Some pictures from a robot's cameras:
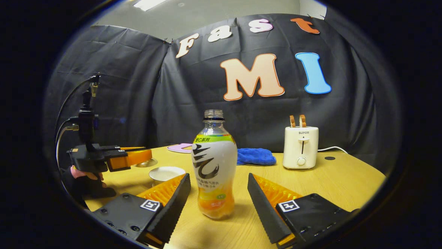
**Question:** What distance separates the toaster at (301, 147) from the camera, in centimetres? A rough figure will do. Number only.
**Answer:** 40

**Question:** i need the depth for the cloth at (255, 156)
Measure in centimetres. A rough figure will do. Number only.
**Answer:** 57

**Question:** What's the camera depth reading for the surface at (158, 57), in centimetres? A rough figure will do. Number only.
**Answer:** 127

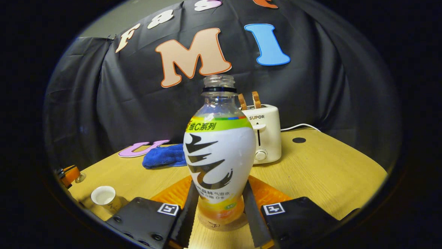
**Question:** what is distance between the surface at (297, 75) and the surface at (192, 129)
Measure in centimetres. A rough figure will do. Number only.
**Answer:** 67

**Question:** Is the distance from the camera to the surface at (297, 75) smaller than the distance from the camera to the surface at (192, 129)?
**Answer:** no

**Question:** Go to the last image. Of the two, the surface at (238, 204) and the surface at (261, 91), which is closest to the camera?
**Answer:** surface at (238, 204)

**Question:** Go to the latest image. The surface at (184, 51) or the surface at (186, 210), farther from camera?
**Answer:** surface at (184, 51)

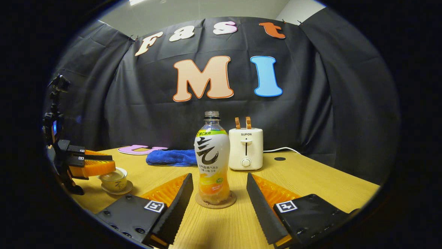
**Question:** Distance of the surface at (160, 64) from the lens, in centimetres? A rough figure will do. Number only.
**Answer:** 70

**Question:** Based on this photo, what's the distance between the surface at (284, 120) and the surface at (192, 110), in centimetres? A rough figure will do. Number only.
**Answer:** 56

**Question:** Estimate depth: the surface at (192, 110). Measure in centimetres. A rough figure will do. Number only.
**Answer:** 71

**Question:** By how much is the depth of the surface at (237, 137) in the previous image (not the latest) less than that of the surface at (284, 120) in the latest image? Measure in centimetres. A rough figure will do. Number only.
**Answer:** 58

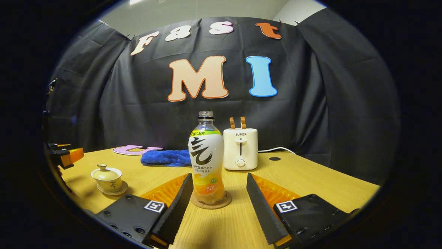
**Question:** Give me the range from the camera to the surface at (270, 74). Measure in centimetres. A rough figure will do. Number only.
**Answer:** 86

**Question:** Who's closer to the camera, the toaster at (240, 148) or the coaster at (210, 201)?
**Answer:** coaster

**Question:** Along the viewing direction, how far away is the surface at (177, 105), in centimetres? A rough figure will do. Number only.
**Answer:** 88

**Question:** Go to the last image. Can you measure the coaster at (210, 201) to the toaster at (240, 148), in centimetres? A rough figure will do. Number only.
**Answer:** 29

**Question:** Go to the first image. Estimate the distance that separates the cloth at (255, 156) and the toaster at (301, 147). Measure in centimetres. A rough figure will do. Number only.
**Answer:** 24

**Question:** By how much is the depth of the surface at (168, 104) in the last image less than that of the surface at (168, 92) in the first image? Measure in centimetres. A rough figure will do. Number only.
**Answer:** 33

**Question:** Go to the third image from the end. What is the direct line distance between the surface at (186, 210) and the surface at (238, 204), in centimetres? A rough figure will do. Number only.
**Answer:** 7

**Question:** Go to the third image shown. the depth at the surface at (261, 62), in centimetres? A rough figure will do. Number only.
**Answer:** 64

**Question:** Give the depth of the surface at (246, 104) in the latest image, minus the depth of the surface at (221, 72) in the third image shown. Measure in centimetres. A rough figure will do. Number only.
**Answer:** 19

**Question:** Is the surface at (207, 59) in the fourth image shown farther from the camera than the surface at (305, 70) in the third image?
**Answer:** yes

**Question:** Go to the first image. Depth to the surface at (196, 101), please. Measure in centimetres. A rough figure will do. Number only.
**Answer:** 105

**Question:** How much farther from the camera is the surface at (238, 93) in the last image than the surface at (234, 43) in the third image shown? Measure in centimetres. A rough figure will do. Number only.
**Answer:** 22

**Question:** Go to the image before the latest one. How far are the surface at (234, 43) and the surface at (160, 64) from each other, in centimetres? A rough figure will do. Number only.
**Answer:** 56

